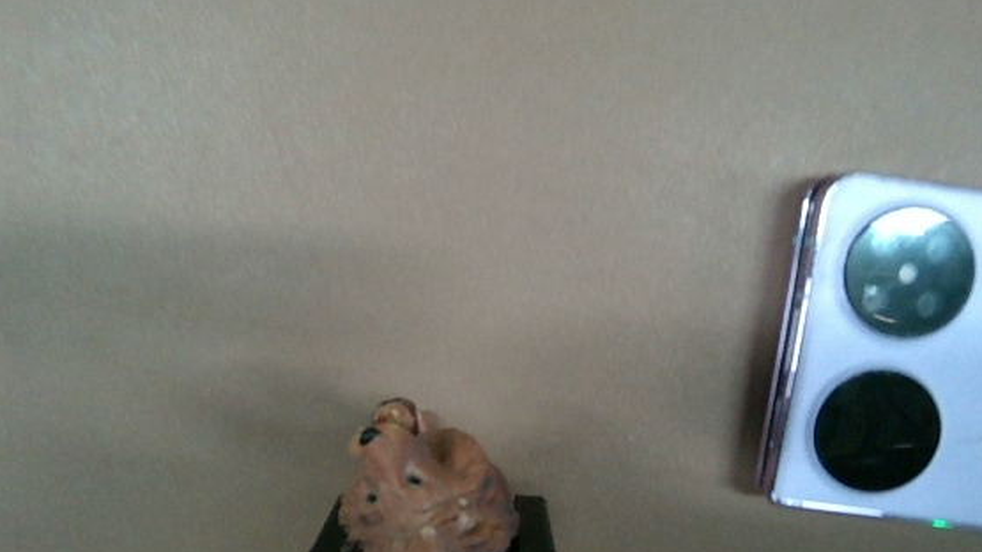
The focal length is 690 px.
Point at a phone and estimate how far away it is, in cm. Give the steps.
Position in the image: (905, 358)
Edge pixels: (899, 518), (942, 186)
Size in the image = √((942 − 899)² + (518 − 186)²) = 335 px
Actual size ≈ 8.1 cm
Depth = focal length × actual size ÷ size in the image = 690 × 8.1 ÷ 335 = 16.7 cm
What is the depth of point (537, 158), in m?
0.176
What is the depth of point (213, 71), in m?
0.176
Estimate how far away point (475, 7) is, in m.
0.173
